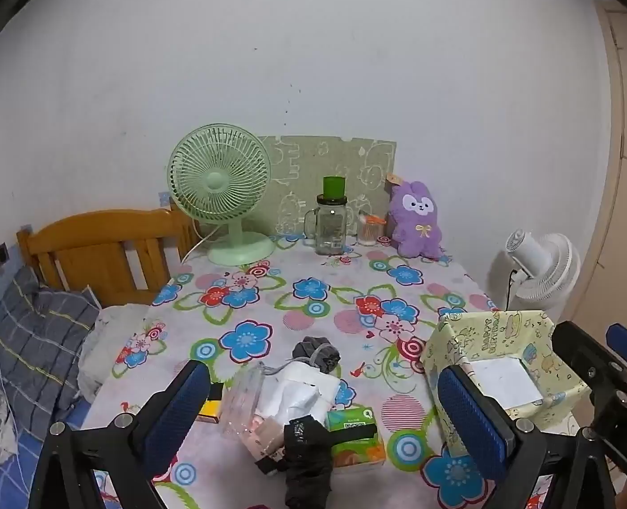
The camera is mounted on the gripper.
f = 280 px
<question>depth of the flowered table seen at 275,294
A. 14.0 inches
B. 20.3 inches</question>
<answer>B. 20.3 inches</answer>
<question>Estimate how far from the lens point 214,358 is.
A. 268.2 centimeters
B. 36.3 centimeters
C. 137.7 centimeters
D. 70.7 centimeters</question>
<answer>B. 36.3 centimeters</answer>
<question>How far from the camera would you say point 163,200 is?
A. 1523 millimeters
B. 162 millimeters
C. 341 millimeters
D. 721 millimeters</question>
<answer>D. 721 millimeters</answer>
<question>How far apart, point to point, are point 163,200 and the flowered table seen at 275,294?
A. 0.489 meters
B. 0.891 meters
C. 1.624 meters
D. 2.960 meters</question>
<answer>A. 0.489 meters</answer>
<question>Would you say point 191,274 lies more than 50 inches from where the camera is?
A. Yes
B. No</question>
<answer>B. No</answer>
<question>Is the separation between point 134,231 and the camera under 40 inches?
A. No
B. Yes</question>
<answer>B. Yes</answer>
